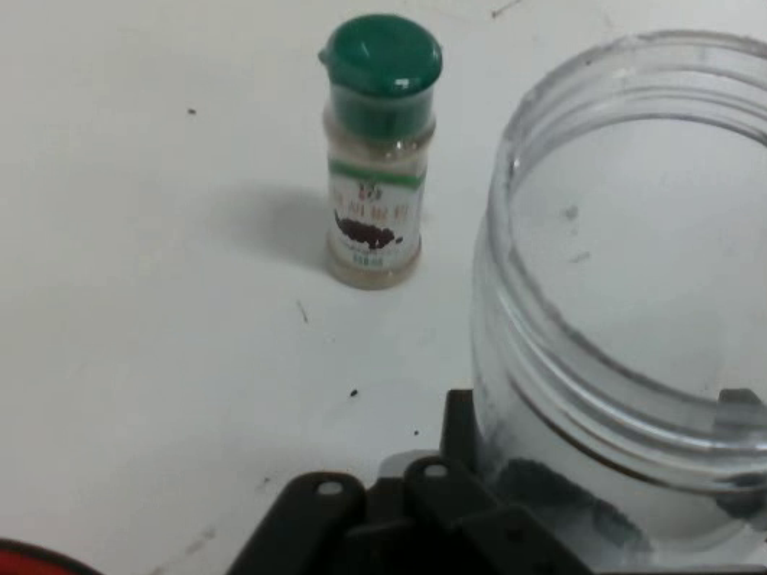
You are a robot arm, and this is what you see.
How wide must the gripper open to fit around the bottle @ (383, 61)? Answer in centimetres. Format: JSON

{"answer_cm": 3.3}

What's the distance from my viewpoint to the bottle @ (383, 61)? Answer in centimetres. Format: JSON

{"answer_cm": 27.0}

